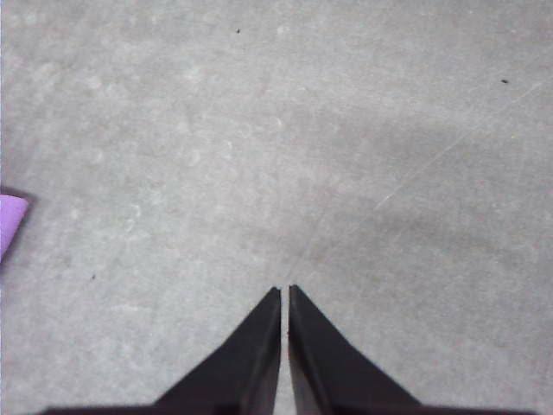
So how far away from us is the spot at pixel (289, 169) in this picture, in cm? Number only.

30.4

Has the spot at pixel (465, 157) got more than 20 centimeters of space between it and the camera? Answer yes or no.

Yes.

I want to know how far the spot at pixel (418, 390) is from the camera. Answer in cm. Number only.

24.7

